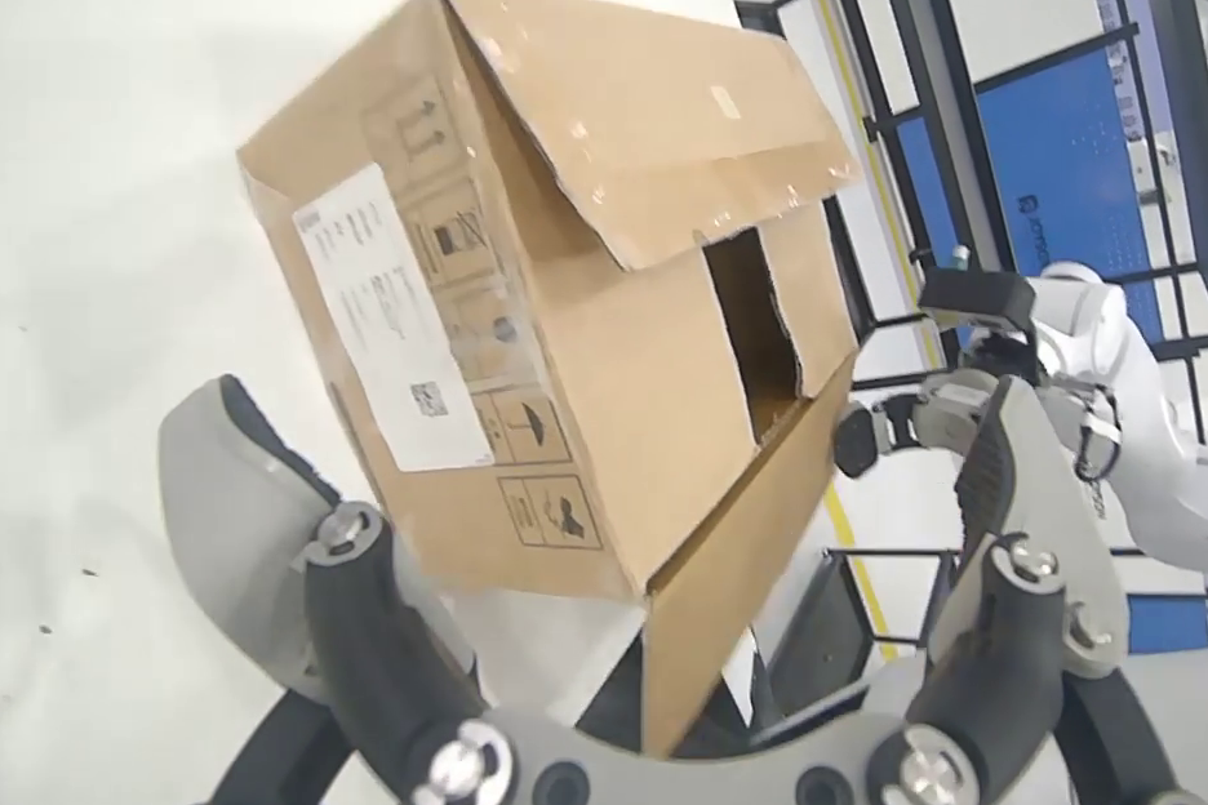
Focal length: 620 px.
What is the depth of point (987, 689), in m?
0.066
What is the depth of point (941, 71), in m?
1.073
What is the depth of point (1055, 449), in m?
0.111
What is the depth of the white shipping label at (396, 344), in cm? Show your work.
Real size ~ 12.6 cm
Edges: (334, 188), (445, 468)
Apparent size = sqrt((445 - 334)**2 + (468 - 188)**2) = 301 px
Depth = focal length * real size / apparent size = 620 * 12.6 / 301 = 26.0 cm
